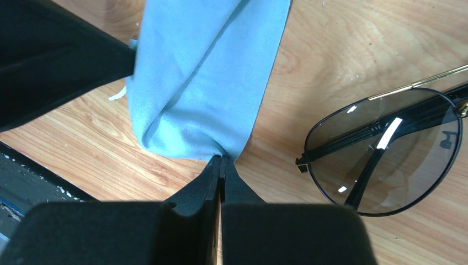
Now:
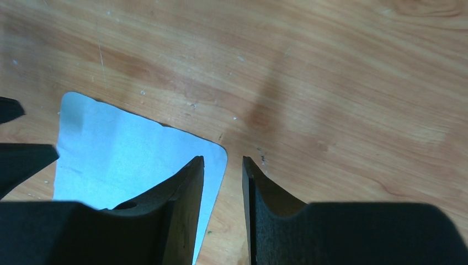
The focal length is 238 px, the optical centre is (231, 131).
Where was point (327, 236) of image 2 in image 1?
on the gripper
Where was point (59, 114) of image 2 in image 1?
out of view
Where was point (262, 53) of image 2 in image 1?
out of view
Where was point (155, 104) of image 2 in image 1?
out of view
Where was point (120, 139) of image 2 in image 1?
out of view
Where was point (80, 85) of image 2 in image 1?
out of view
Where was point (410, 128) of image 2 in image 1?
out of view
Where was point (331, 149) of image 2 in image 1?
out of view
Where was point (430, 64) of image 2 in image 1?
out of view
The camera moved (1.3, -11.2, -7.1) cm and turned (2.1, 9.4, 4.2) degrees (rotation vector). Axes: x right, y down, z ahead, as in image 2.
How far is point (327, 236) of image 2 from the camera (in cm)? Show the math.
Same point in image 1: it moves with the camera, so can't triangulate
Depth ≈ 3.0 cm
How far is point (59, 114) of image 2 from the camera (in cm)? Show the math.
Same point in image 1: out of view, so can't triangulate
Depth ≈ 18.7 cm
